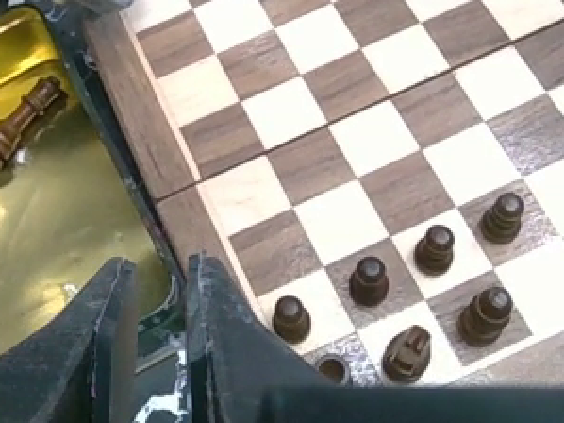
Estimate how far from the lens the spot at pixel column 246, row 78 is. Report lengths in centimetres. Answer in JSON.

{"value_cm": 38.0}

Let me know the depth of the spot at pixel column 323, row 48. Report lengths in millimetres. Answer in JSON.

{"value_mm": 383}

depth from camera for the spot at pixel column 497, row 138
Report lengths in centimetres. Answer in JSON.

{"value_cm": 36.0}

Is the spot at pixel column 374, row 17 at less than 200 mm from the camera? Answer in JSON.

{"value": false}

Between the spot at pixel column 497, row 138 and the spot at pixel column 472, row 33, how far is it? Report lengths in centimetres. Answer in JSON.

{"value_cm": 5.5}

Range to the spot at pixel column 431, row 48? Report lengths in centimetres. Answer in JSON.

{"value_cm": 38.0}

